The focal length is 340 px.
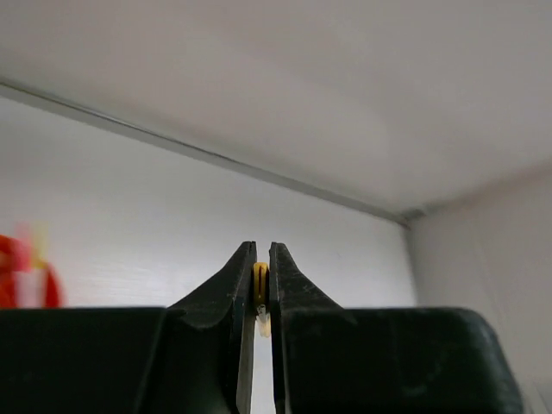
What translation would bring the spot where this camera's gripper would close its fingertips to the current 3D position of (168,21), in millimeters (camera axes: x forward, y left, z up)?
(225, 117, 230)

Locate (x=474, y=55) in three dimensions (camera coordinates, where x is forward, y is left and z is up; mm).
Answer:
(428, -252, 200)

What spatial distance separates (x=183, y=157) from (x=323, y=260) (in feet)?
1.084

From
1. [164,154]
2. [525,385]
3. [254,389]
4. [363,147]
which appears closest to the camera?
[254,389]

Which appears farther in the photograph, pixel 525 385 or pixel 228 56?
pixel 525 385

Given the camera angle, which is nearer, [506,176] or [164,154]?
[164,154]

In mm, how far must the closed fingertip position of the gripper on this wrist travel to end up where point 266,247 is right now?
452

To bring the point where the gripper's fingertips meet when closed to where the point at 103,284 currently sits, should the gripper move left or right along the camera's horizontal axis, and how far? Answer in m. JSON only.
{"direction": "left", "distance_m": 0.215}

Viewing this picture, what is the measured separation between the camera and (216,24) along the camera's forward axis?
1.246ft

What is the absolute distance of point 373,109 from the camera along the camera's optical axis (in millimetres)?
521

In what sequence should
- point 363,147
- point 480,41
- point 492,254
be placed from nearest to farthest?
point 480,41 → point 363,147 → point 492,254

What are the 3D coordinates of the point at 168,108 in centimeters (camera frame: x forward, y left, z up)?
(50.7, 16.6, 15.6)

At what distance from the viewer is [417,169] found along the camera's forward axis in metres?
0.696

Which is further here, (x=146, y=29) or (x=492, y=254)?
(x=492, y=254)

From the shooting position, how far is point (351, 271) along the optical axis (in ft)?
2.340

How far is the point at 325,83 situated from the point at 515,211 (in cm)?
59.9

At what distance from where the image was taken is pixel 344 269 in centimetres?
70.2

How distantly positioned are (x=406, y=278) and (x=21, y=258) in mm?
774

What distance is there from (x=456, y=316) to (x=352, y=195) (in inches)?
30.51

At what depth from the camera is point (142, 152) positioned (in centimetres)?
51.7

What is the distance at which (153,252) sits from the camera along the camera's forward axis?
47.3cm

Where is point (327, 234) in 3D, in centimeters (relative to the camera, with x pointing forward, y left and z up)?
(70.8, -10.2, -4.7)

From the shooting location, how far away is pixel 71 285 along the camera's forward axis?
0.400 m

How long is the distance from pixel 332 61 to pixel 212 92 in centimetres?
17.2

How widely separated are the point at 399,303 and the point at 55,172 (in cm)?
71.6

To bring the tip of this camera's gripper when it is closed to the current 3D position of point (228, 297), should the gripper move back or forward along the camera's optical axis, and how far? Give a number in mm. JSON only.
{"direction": "back", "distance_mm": 64}

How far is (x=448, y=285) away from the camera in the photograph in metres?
0.854
